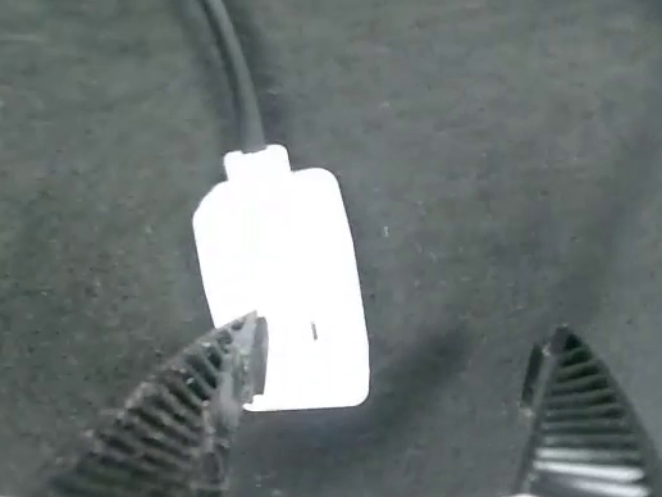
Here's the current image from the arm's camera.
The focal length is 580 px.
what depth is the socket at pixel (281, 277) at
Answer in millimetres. 130
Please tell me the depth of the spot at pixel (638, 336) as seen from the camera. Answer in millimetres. 152
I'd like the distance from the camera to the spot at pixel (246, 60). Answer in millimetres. 111
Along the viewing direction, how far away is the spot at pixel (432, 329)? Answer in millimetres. 143
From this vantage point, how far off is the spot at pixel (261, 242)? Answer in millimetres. 127
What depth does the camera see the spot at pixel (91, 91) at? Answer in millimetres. 109
